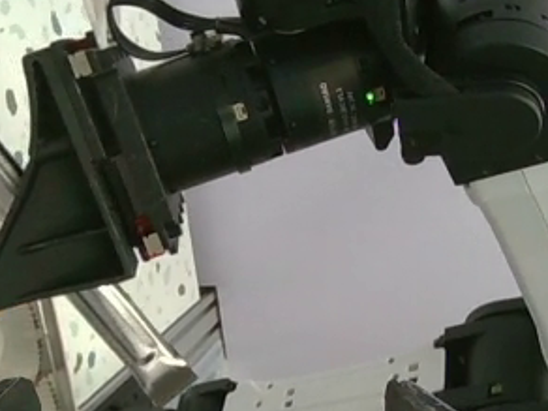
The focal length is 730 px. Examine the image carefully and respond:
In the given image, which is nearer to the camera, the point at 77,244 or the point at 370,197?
the point at 77,244

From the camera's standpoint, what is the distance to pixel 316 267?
2.908ft

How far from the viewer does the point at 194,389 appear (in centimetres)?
62.8

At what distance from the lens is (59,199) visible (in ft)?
1.001

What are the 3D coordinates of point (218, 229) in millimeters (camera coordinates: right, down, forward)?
(-70, 31, 914)

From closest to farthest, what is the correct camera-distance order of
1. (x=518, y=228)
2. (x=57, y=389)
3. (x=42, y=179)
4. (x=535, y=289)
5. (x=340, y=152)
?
(x=42, y=179), (x=518, y=228), (x=535, y=289), (x=57, y=389), (x=340, y=152)

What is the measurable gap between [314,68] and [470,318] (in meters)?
0.263

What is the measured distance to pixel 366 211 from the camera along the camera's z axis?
0.850 meters

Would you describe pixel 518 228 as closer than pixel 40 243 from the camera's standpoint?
No

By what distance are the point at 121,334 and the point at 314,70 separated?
156 millimetres

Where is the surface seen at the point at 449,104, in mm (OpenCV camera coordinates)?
(67, -38, 287)

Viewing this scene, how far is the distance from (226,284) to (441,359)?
473mm

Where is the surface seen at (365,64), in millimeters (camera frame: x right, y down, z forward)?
(37, -57, 304)

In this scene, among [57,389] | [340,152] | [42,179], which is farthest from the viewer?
[340,152]

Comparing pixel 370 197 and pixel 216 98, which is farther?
pixel 370 197

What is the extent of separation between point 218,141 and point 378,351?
2.075 ft

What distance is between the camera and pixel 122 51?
32.6 centimetres

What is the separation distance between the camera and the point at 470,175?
320mm

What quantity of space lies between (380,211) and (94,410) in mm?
389

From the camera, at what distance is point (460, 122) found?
291 millimetres

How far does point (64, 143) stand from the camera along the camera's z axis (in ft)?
0.983

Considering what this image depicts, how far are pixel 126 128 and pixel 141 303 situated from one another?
488 mm

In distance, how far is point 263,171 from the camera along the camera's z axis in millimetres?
878
